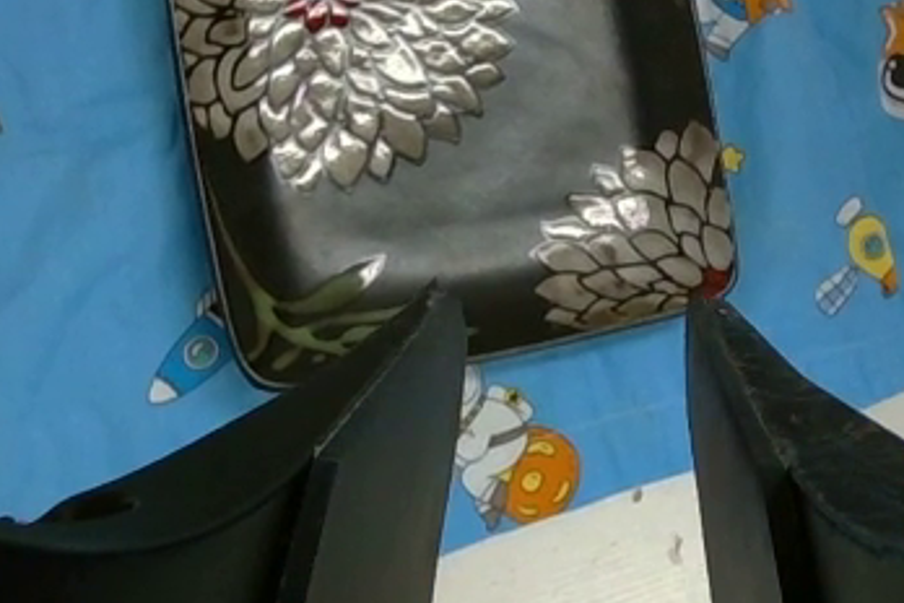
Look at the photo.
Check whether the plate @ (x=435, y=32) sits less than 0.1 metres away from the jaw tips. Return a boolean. False
